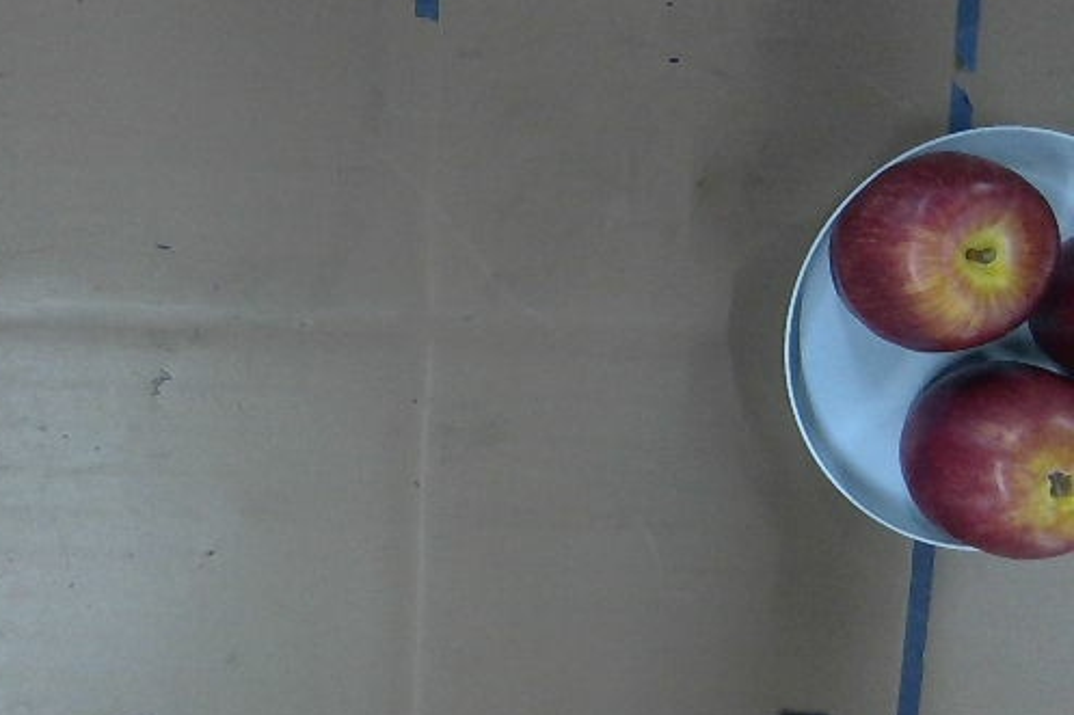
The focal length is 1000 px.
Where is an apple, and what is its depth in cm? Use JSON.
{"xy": [947, 245], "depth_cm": 37.7}
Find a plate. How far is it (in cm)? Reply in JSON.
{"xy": [854, 385], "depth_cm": 44.5}
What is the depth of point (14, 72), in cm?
44.0
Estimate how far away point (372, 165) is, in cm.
44.4
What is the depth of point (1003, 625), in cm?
46.4
